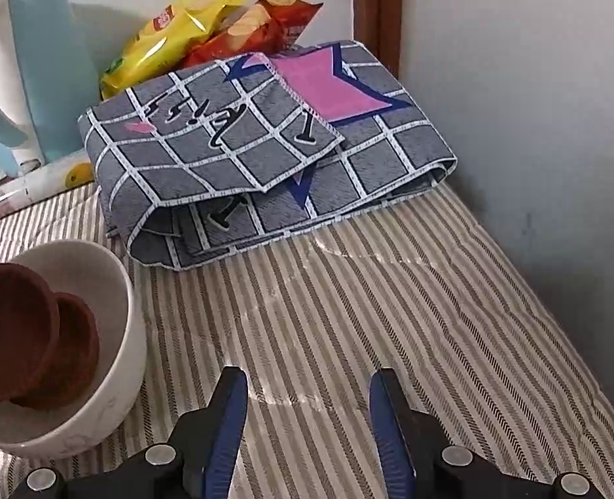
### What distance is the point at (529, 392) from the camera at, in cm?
approximately 19.2 cm

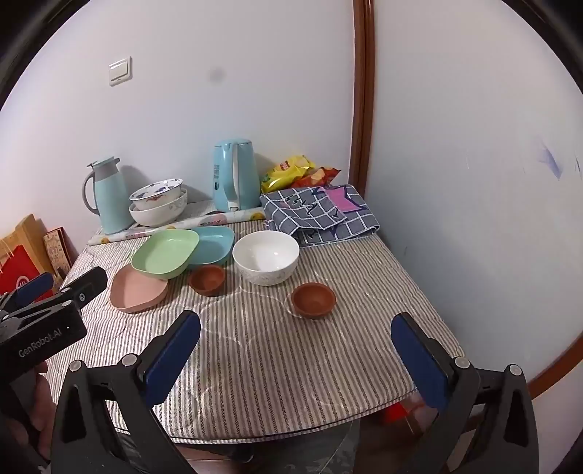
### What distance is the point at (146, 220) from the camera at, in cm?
approximately 52.4 cm

